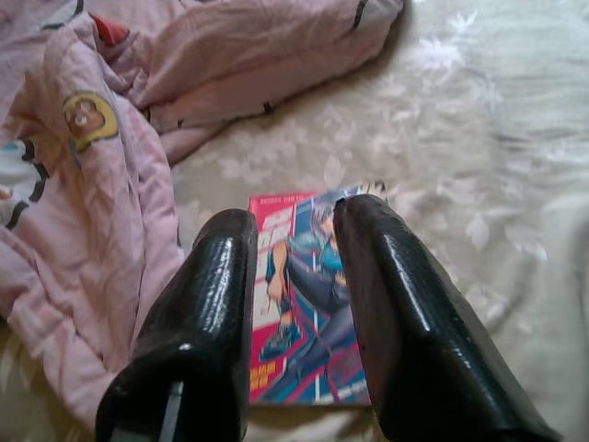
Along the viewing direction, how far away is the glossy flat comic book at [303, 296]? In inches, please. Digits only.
12
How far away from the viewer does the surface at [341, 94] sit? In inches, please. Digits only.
19
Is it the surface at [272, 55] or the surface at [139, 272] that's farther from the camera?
surface at [272, 55]
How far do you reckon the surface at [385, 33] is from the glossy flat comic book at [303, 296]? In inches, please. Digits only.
15
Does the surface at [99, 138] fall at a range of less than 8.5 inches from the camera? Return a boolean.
False
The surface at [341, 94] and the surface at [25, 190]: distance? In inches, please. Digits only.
15
